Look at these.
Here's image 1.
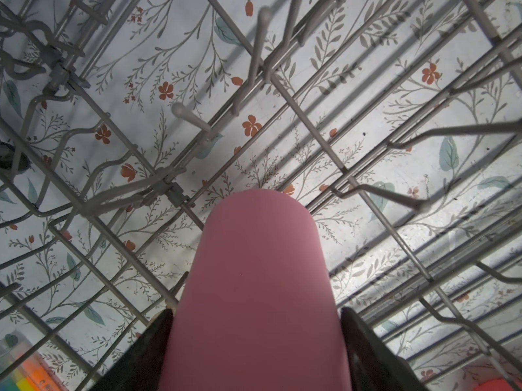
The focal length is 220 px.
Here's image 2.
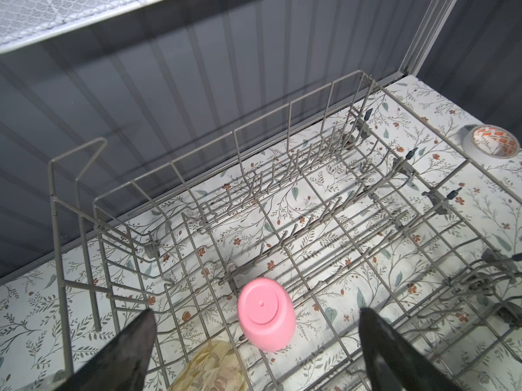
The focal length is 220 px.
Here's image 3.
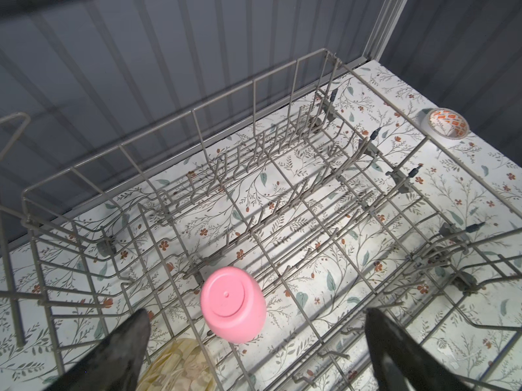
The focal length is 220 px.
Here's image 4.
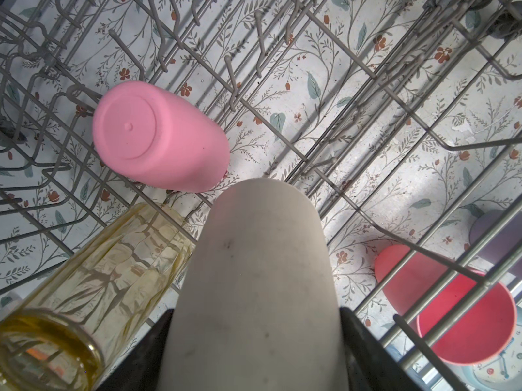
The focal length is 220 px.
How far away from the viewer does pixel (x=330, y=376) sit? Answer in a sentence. It's about 6.3cm away.
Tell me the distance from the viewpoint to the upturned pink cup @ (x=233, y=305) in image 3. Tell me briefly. Close to 22.8cm.
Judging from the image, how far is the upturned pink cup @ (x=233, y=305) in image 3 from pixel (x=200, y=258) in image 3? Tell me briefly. 17.8cm
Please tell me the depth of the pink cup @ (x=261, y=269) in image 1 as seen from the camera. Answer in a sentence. The pink cup @ (x=261, y=269) in image 1 sits about 8.2cm away.
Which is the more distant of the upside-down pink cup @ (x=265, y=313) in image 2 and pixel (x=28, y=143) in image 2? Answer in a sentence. Pixel (x=28, y=143) in image 2 is further away.
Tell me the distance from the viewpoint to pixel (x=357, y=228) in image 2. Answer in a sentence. The depth is 43.9cm.
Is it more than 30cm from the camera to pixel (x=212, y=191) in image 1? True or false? False.
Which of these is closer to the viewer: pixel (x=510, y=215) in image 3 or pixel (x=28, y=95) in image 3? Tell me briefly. Pixel (x=28, y=95) in image 3, by the look of it.
